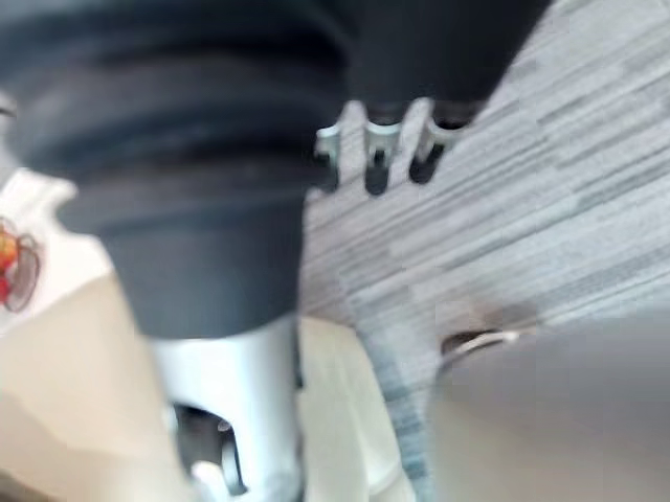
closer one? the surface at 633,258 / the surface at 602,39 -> The surface at 633,258 is closest.
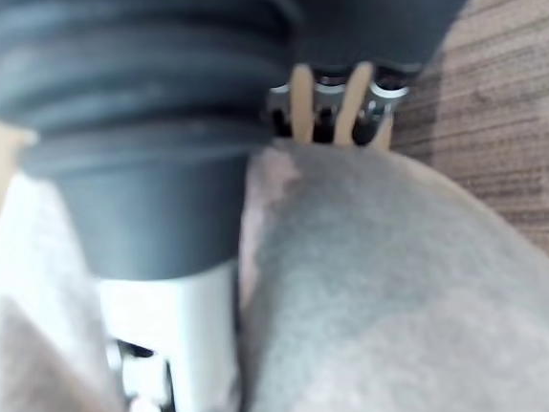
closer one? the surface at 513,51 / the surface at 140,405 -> The surface at 140,405 is closest.
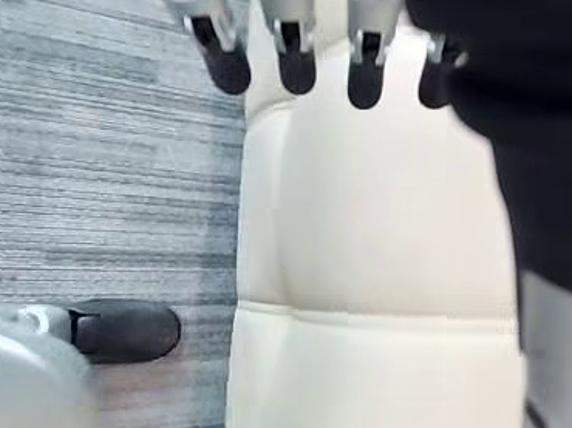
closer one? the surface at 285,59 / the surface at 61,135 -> The surface at 285,59 is closest.
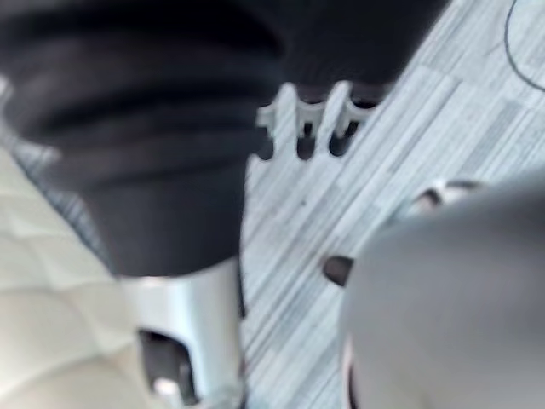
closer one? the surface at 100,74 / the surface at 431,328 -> The surface at 100,74 is closest.
